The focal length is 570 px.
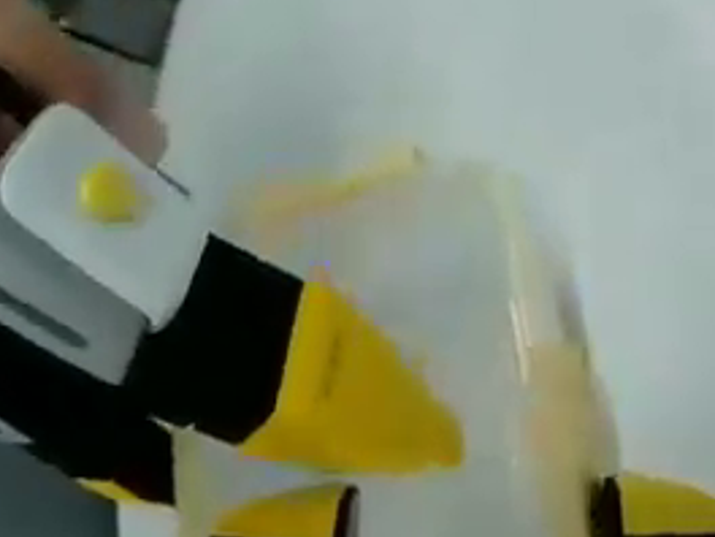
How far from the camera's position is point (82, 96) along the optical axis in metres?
0.09

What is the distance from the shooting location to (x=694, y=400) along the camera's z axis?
0.16 metres

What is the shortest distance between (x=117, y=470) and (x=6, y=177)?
0.360ft

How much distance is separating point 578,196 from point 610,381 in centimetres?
7.1

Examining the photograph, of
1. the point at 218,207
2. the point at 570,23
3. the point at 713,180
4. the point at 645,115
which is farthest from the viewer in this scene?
the point at 218,207

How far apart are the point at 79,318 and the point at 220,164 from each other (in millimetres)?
250

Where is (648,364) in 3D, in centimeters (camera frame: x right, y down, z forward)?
(9.6, 3.4, 17.4)

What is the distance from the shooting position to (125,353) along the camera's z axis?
0.07 metres

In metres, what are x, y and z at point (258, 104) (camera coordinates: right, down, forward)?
(-0.057, -0.089, 0.308)

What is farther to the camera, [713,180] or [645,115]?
[645,115]

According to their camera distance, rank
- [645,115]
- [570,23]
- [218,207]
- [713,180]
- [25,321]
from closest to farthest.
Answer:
[25,321], [713,180], [645,115], [570,23], [218,207]

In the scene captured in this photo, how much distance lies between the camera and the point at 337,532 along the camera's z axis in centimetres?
8.8

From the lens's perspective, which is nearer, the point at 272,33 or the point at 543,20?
the point at 543,20

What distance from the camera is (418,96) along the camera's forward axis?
25.4cm

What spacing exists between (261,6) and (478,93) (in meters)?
0.18

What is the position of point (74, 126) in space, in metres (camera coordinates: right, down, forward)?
(-0.038, -0.017, 0.068)

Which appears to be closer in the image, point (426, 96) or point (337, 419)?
point (337, 419)

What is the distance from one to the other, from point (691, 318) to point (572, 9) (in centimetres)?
14.8

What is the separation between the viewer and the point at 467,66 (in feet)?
0.81

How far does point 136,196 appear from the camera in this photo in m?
0.07

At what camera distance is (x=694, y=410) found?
0.16 m

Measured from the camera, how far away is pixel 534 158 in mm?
216

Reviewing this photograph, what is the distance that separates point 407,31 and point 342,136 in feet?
0.21
